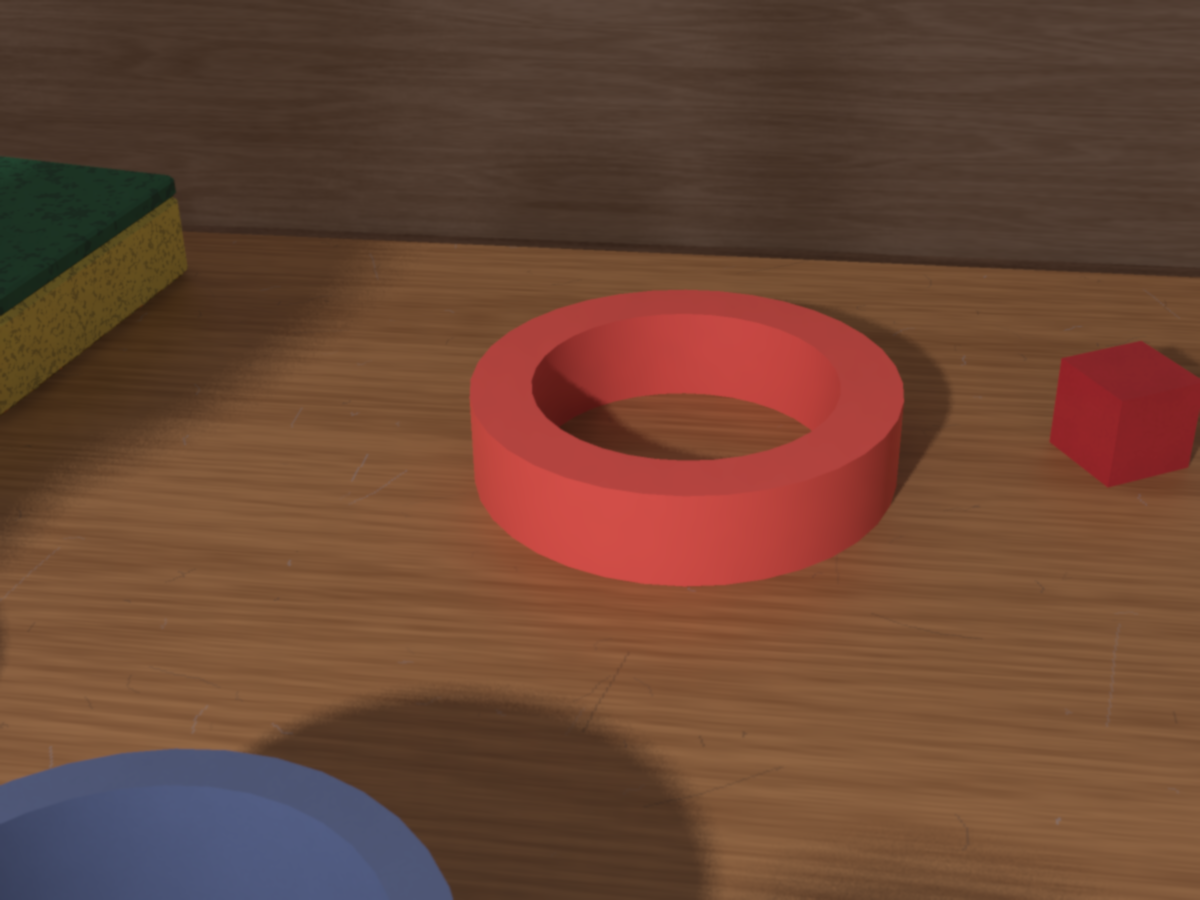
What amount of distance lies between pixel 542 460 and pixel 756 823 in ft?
0.342

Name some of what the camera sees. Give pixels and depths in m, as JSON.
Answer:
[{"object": "block", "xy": [1125, 413], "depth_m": 0.396}]

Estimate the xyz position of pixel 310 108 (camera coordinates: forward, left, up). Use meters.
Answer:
(2.793, 0.490, 0.578)

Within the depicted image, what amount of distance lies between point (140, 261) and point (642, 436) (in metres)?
0.171

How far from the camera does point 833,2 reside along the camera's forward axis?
8.475ft

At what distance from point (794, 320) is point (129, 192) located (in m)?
0.207

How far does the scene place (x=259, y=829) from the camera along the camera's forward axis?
0.808 feet

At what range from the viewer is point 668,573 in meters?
0.372

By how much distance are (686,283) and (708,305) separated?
7.0cm

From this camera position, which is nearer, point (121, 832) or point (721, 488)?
point (121, 832)

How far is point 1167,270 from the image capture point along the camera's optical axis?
2712 millimetres

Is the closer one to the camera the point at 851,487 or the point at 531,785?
the point at 531,785

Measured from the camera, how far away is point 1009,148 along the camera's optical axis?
266.3 cm

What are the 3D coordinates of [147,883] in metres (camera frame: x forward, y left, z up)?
(0.254, 0.070, -0.067)

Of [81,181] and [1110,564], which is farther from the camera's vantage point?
[81,181]

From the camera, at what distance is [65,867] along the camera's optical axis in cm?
24.8

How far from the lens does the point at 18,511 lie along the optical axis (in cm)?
40.4

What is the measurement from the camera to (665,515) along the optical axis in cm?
36.4
